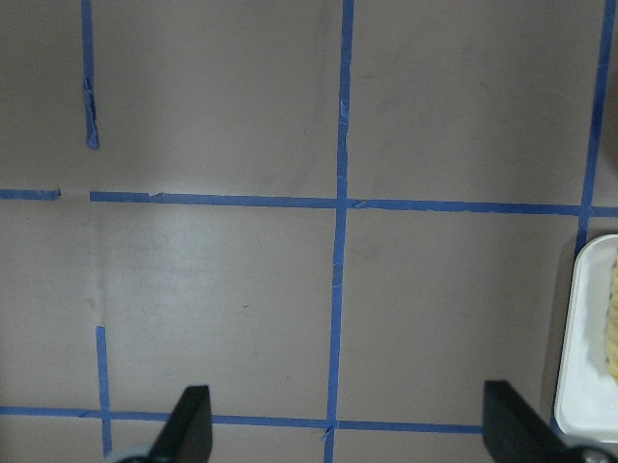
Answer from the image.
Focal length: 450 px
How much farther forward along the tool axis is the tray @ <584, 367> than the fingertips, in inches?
11.4 in.
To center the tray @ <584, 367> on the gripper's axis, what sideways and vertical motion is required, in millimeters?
Right: 269 mm, then down: 115 mm.
